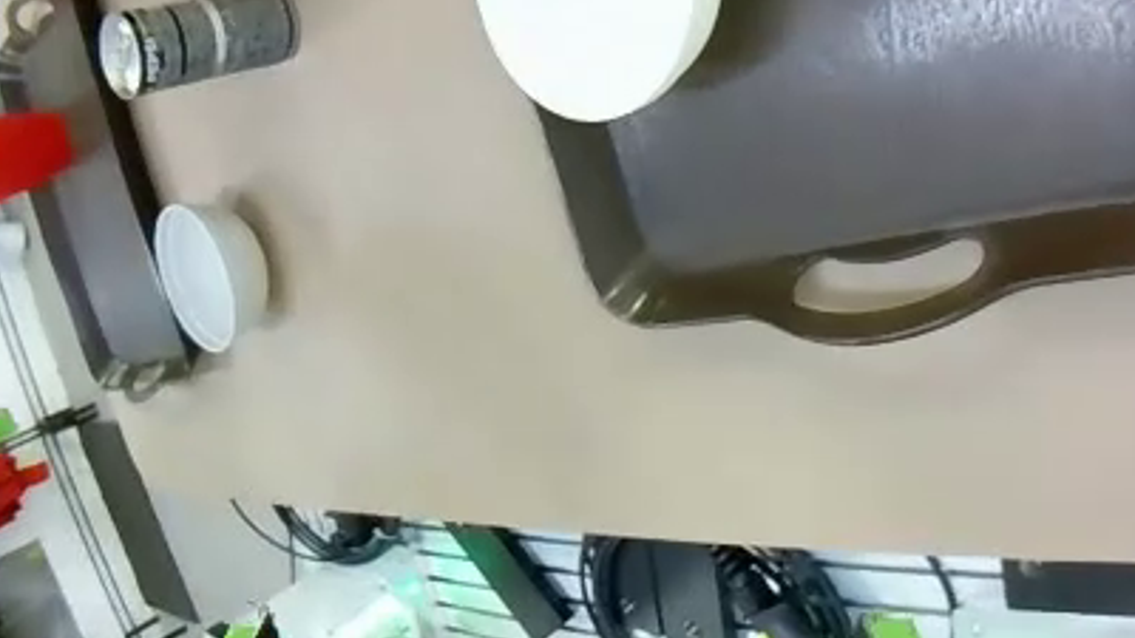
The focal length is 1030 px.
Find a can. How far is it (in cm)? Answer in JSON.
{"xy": [236, 29], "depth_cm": 57.4}
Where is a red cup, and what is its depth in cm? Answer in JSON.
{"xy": [9, 154], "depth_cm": 85.6}
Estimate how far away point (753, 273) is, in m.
0.43
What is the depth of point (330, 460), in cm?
78.0
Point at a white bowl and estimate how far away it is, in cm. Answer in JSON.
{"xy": [211, 256], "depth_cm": 71.9}
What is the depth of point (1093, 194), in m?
0.32
